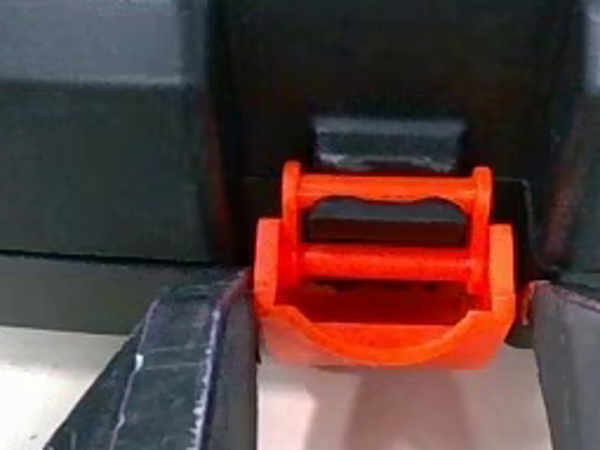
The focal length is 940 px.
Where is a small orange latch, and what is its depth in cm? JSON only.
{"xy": [382, 269], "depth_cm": 10.0}
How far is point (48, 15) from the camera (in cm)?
8.1
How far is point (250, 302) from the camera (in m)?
0.098
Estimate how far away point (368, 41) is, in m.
0.089
